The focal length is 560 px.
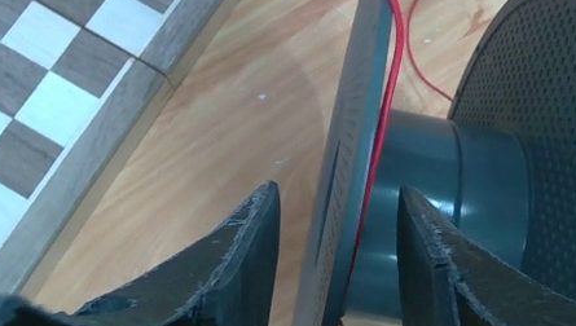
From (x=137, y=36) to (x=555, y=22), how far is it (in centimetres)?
21.5

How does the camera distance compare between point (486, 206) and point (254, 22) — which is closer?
point (486, 206)

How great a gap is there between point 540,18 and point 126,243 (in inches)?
9.14

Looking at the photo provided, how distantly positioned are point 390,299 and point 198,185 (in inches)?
6.19

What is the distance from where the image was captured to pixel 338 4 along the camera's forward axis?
13.34 inches

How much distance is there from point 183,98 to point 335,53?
0.093m

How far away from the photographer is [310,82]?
0.328 metres

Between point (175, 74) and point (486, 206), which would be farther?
point (175, 74)

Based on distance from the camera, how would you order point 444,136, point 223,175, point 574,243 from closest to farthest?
1. point 574,243
2. point 444,136
3. point 223,175

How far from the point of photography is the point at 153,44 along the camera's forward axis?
0.997 feet

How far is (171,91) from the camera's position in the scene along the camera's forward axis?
0.321 meters

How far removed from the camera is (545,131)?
16.7 cm

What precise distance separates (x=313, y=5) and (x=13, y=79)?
17.0 centimetres

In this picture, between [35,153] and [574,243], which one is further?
[35,153]

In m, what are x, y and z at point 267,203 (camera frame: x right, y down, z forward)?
(-0.004, 0.009, 0.131)

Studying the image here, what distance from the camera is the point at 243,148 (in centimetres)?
32.0

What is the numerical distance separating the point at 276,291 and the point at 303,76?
12.3 cm

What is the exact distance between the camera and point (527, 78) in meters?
0.183

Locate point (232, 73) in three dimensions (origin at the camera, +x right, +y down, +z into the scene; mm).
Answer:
(-32, -53, 329)

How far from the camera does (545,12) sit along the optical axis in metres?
0.176

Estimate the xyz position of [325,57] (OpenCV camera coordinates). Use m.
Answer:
(0.023, -0.063, 0.332)

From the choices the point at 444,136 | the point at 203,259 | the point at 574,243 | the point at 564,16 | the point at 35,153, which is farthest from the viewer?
the point at 35,153

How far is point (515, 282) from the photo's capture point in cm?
8.5
